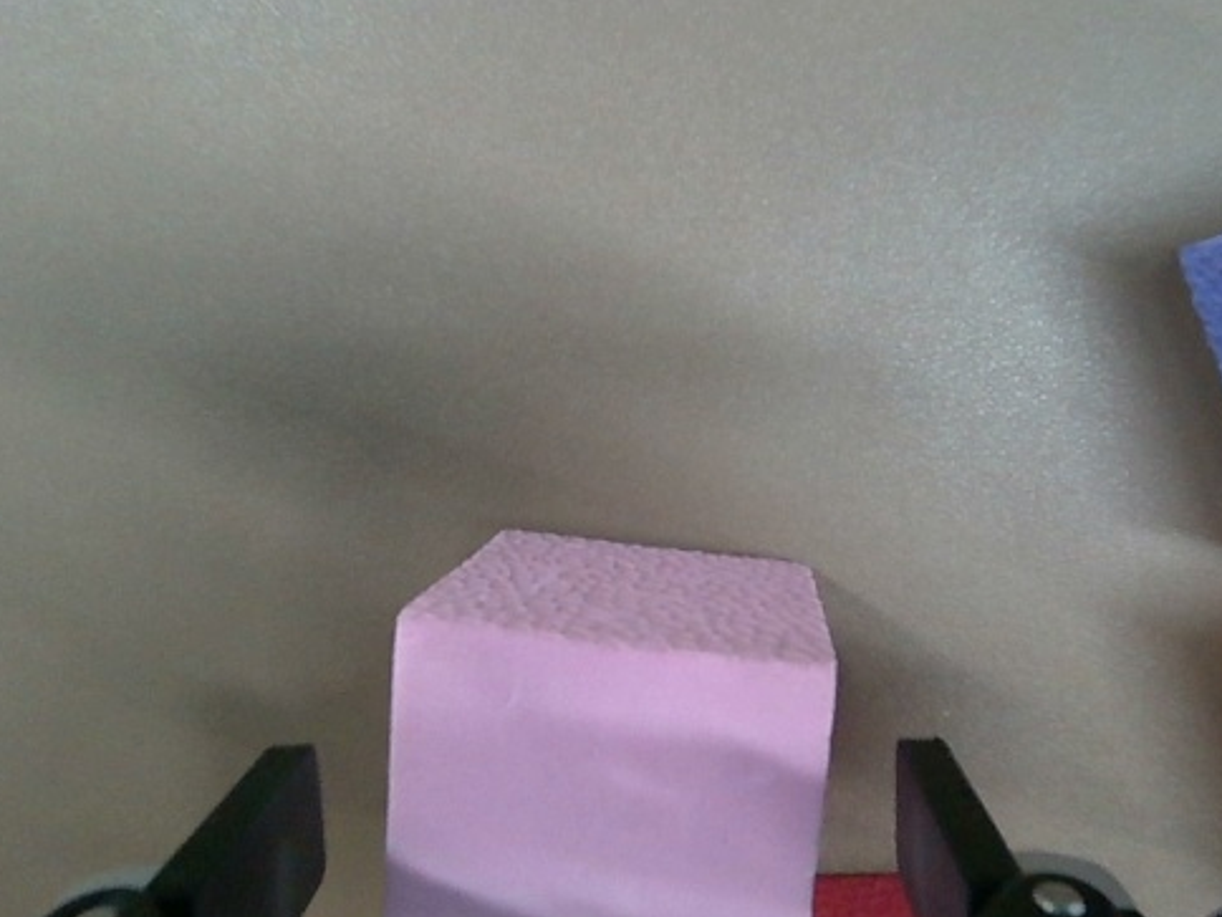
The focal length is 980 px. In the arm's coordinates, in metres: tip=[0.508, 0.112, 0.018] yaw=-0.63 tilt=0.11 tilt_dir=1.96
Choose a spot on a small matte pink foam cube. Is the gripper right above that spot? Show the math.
Small matte pink foam cube: pixel (614, 708)
Where the gripper would land: (610, 759)
Gap right in the picture: about 0.008 m
Gap up in the picture: about 0.025 m
Picture right, in the arm's axes = (cos(yaw), sin(yaw)) = (cos(-0.63), sin(-0.63)) = (0.808, -0.589)
Picture up, in the arm's axes = (-sin(yaw), cos(yaw)) = (0.589, 0.808)
Move = gap right * picture right + gap up * picture up = 0.008 * (0.808, -0.589) + 0.025 * (0.589, 0.808) = (0.021, 0.015) m
Goal = tip + move = (0.508, 0.112) + (0.021, 0.015) = (0.529, 0.127) m
Distance to move = sqrt(0.021^2 + 0.015^2) = 0.026 m
Lined up (within 0.02 m)? 0.026 >= 0.02, so no
